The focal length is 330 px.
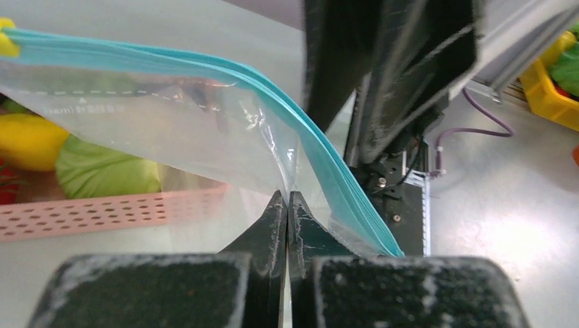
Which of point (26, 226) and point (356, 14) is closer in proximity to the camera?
point (356, 14)

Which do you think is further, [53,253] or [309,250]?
[53,253]

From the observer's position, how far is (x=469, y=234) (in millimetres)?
463

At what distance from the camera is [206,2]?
634 mm

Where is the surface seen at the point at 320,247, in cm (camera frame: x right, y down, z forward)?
(0.8, 2.2, 8.4)

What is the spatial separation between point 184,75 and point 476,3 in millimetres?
128

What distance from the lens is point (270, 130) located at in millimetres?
134

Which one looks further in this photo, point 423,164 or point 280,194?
point 423,164

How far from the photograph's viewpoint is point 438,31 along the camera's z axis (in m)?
0.149

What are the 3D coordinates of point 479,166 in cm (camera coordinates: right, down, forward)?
(32.5, 0.4, 55.0)

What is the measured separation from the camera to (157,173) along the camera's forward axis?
333 millimetres

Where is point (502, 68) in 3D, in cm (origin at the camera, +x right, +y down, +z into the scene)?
(45.3, -20.4, 67.6)

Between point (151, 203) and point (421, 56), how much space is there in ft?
0.888

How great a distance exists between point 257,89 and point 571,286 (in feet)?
1.859

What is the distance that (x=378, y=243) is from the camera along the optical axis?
0.159 metres

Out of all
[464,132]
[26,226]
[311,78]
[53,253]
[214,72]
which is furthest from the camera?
[464,132]

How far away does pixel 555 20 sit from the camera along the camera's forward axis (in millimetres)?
578

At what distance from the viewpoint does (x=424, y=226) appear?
17.68 inches

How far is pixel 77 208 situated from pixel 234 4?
0.522 m

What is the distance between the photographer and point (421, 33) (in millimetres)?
142

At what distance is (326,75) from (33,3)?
0.595 m

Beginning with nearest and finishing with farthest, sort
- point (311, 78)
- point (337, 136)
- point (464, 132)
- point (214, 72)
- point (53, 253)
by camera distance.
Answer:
point (214, 72) → point (311, 78) → point (53, 253) → point (337, 136) → point (464, 132)

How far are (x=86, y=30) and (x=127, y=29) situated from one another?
60 millimetres
